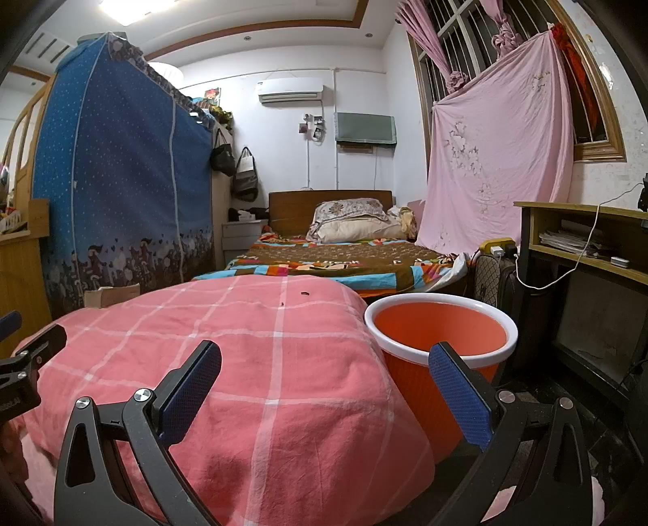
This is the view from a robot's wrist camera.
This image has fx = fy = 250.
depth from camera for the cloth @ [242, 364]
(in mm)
215
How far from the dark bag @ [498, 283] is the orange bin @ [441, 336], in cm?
47.5
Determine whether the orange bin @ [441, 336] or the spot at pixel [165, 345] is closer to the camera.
spot at pixel [165, 345]
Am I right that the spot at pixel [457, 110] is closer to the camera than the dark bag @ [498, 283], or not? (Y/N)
N.
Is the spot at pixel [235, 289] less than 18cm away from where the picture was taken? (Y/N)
N.
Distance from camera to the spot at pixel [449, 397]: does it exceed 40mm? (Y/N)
Y.
